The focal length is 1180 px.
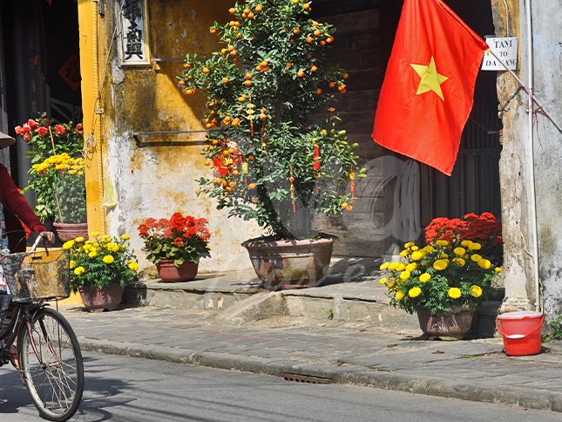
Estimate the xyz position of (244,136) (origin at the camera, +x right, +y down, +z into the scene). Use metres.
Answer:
(-0.39, -0.80, 12.54)

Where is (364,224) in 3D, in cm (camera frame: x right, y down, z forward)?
(104, 17, 1463)

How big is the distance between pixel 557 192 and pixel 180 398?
3775mm

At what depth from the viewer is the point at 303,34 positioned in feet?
40.0

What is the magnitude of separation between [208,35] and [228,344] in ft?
16.7

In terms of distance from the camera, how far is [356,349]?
9961mm

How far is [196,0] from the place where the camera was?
14276mm

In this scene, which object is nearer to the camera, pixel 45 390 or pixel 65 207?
pixel 45 390

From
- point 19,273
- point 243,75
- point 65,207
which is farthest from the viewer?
point 65,207

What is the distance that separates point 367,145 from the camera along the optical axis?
1446 centimetres

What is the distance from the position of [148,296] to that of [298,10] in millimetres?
3820

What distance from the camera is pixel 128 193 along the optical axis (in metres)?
14.2

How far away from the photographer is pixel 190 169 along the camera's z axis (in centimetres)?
1441

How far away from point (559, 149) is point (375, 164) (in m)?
4.65

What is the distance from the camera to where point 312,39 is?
1207cm

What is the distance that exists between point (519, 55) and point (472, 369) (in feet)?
9.29

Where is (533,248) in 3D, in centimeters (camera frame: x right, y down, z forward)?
(211, 31, 992)

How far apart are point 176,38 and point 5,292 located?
701 cm

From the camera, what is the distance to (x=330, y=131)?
12506 mm

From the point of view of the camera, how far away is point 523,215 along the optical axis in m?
9.98

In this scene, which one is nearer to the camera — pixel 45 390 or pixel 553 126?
pixel 45 390

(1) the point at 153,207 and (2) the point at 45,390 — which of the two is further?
(1) the point at 153,207

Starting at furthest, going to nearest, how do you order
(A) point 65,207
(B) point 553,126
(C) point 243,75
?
(A) point 65,207
(C) point 243,75
(B) point 553,126
